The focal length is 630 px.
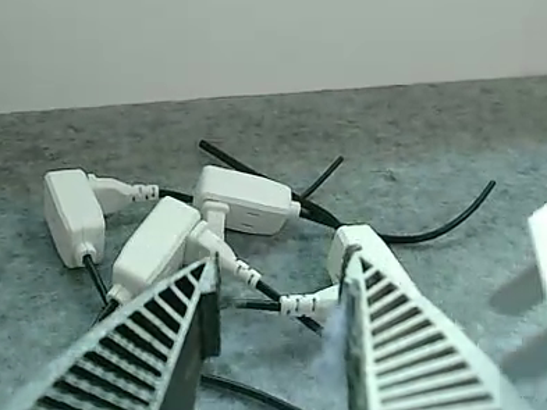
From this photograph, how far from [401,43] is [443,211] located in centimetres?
18.2

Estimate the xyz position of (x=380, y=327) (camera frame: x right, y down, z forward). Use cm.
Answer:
(1.8, 2.0, 10.6)

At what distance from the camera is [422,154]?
47.1 cm

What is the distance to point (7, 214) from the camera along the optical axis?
1.268 feet

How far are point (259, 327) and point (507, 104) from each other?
356 mm

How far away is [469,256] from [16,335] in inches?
9.69

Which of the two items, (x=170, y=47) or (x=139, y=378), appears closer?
(x=139, y=378)

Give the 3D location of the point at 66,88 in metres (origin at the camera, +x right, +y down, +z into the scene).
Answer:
(-0.156, -0.088, 0.466)

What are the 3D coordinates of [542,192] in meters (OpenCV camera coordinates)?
(0.180, -0.009, 0.427)

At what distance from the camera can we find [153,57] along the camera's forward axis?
1.547ft

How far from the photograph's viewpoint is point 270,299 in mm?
310

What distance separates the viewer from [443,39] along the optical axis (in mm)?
530

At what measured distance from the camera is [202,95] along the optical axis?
1.647 ft

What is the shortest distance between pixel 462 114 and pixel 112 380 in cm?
48.7

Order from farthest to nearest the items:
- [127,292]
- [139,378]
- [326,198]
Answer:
[326,198] > [127,292] > [139,378]

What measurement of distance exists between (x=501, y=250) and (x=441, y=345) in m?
0.291

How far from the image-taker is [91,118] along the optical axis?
0.503 m

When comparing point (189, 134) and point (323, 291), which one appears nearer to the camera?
point (323, 291)

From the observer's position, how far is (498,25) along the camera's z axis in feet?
1.750

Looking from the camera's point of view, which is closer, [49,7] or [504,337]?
[504,337]

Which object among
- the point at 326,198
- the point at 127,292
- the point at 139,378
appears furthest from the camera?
the point at 326,198

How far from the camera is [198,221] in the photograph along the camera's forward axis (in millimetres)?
324

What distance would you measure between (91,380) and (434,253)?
29.7cm
